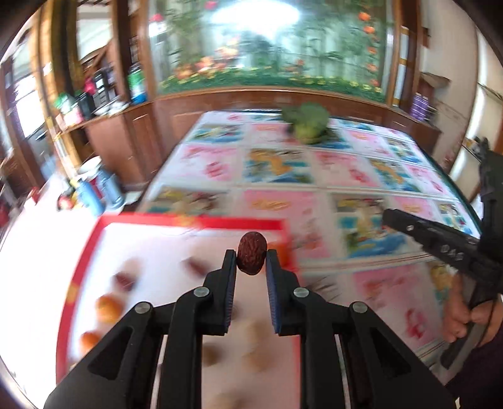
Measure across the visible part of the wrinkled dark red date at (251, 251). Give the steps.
Physical span ≈ 2.8 cm
Endpoints: (246, 273), (256, 232)
Span in pixels = √((256 - 246)² + (273 - 232)²) = 42 px
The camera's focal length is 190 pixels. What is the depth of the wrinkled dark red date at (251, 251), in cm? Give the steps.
Depth = focal length · physical span / span in pixels = 190 · 2.8 / 42 = 12.7 cm
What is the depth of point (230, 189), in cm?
32.5
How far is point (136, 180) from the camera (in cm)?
141.6
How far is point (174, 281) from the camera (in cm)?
19.7
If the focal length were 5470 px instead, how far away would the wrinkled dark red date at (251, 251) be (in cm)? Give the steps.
Depth = focal length · physical span / span in pixels = 5470 · 2.8 / 42 = 364.7 cm
